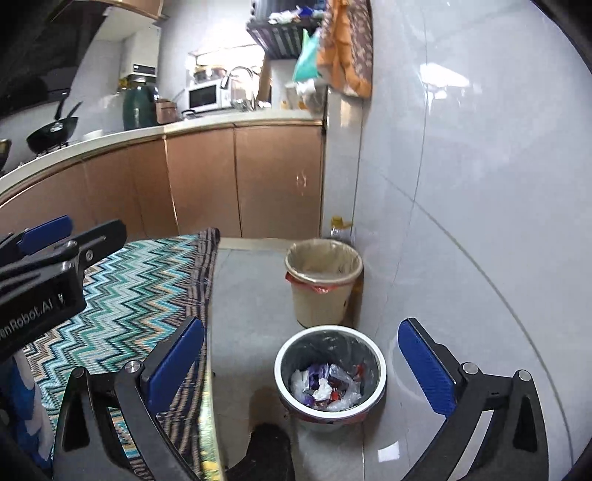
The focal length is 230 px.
Which one's nearer, the spot at x=390, y=148 or the tiled wall at x=463, y=185? Answer in a sentence.
Answer:
The tiled wall at x=463, y=185 is closest.
Estimate the distance from the camera to the beige lined bin at x=322, y=281. Roughly is fine. Answer in a sentence.
Answer:
The camera is 690 millimeters from the beige lined bin at x=322, y=281.
How far is the spot at x=256, y=155 from where the picture was taken? Roughly is fine. Answer in a sentence.
Answer:
That's 1078 millimeters.
Need depth of the small steel bin at x=330, y=370 from the camera. Roughly is fine. Tell me briefly.
Answer:
546 millimeters, roughly.
Please verify whether the lens is less than 1000 millimeters from the spot at x=282, y=390.
Answer:
yes
